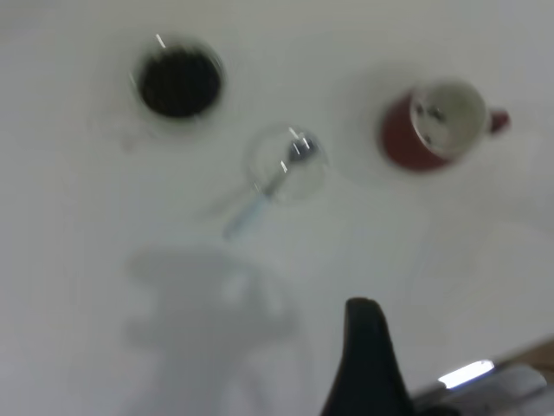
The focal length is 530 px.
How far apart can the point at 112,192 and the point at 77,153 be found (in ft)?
0.176

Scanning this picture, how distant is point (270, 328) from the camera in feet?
1.832

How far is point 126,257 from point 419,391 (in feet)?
1.115

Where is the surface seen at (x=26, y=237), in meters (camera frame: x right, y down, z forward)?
(-0.257, 0.023, 0.537)

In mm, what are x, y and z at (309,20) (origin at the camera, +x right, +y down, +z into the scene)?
(29, -215, 593)

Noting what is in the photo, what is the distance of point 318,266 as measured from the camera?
1.870 feet

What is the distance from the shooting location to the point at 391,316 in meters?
0.575

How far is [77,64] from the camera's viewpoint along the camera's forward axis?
557 millimetres

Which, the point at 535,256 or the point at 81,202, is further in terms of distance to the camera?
the point at 535,256

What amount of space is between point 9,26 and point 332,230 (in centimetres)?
39.8

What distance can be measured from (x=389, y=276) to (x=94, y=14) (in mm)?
420

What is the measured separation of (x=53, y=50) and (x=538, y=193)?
55.0 cm

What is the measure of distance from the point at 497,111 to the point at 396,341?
0.282m

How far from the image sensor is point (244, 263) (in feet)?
1.841

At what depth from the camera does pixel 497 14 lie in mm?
620

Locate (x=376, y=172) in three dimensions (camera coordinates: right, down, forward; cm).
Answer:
(10.4, -4.7, 58.6)

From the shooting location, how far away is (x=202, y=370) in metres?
0.547

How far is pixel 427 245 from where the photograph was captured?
0.586 metres

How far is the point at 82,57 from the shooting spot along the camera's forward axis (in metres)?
0.559

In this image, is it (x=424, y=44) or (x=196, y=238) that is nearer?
(x=196, y=238)

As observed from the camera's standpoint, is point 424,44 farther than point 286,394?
Yes
